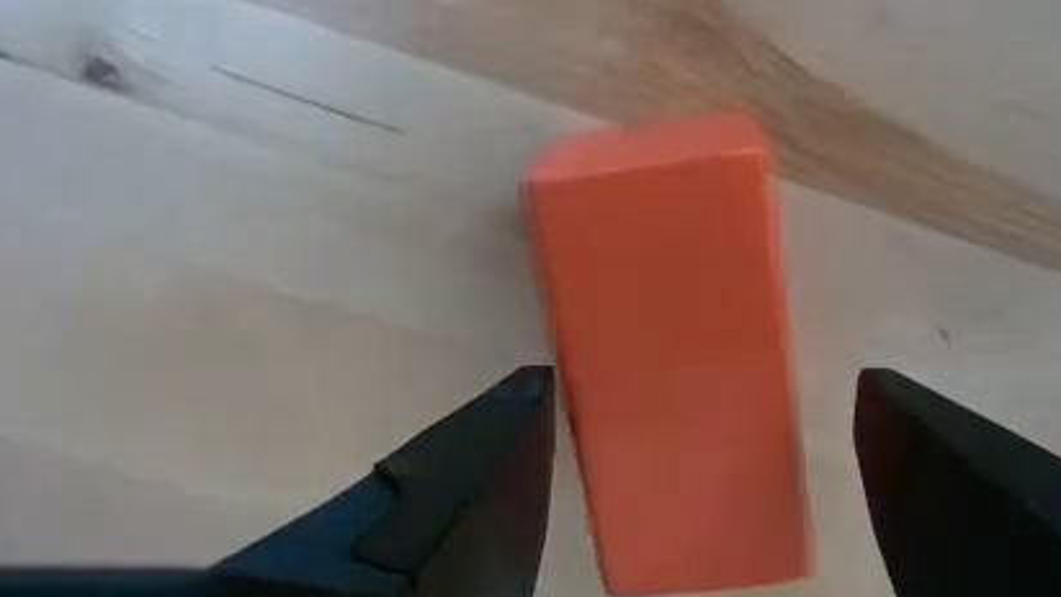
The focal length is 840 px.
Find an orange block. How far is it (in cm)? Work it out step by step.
Location: (647, 196)
Edge pixels: (563, 374), (785, 342)
Apparent size = sqrt((785 - 563)^2 + (374 - 342)^2) = 224 px
Actual size: about 2.8 cm
Distance from the camera = focal length * actual size / apparent size = 840 * 2.8 / 224 = 10.5 cm
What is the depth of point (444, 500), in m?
0.069
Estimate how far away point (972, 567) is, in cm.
7.8
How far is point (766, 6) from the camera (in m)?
0.117
